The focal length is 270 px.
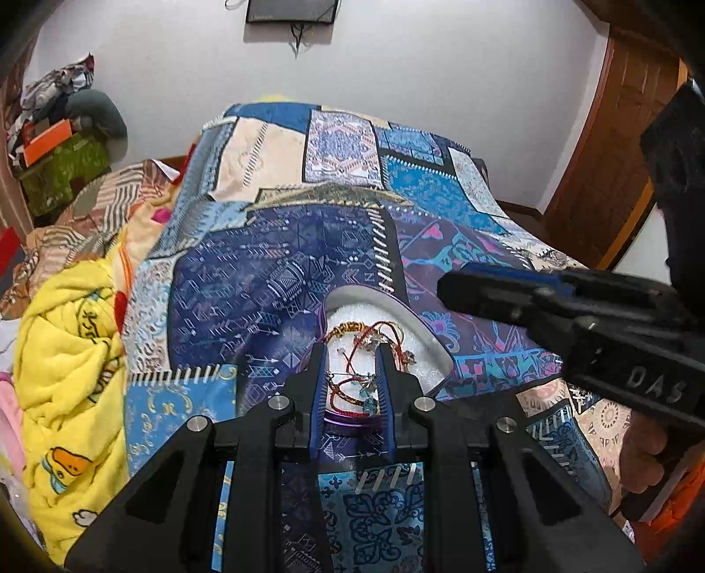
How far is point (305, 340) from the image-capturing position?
0.636ft

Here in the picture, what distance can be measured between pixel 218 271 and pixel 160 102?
1.429m

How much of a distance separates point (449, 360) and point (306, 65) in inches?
54.41

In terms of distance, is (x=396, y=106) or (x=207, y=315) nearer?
(x=207, y=315)

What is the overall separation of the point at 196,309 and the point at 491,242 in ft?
1.148

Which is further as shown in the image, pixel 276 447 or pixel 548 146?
pixel 548 146

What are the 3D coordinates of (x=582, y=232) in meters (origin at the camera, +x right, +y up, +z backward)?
(1.661, 0.377, -1.417)

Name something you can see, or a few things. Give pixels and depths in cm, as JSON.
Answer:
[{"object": "round jewelry tray", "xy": [422, 338], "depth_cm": 18.2}]

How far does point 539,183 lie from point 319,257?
2228 mm

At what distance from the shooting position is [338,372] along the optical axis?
158 millimetres

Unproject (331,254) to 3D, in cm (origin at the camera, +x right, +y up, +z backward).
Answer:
(-2.0, 2.7, -24.3)

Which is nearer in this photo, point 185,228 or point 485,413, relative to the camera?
point 485,413

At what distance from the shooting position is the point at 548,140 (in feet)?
4.567

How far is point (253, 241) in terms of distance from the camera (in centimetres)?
23.2

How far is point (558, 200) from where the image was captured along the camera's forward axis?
1.615 m

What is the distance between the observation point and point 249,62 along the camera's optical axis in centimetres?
88.7

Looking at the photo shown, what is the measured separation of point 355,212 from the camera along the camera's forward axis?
283 millimetres

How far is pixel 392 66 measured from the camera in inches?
40.32
